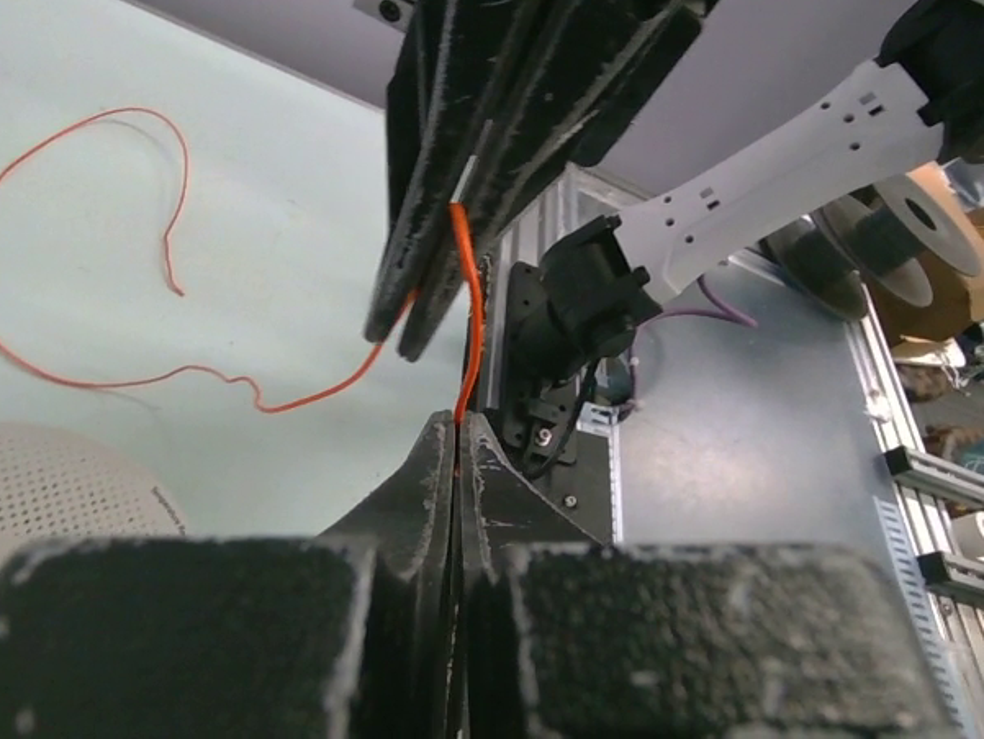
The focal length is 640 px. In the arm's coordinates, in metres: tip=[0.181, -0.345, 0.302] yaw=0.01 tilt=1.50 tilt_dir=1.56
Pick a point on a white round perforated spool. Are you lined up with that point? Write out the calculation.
White round perforated spool: pixel (13, 484)
Going straight down, the gripper lands at: (261, 649)
Offset right in the image ≈ -0.136 m
Offset up in the image ≈ 0.051 m
Image right, in the arm's axes = (cos(yaw), sin(yaw)) = (cos(0.01), sin(0.01)) = (1.000, 0.010)
Image up, in the arm's axes = (-sin(yaw), cos(yaw)) = (-0.010, 1.000)
Move = offset right × image right + offset up × image up = -0.136 × (1.000, 0.010) + 0.051 × (-0.010, 1.000) = (-0.137, 0.050) m
Target = tip + move = (0.181, -0.345) + (-0.137, 0.050) = (0.044, -0.295) m
Length of the move = √((-0.137)² + 0.050²) = 0.146 m
Lined up (within 0.02 m)? 0.146 ≥ 0.02, so no
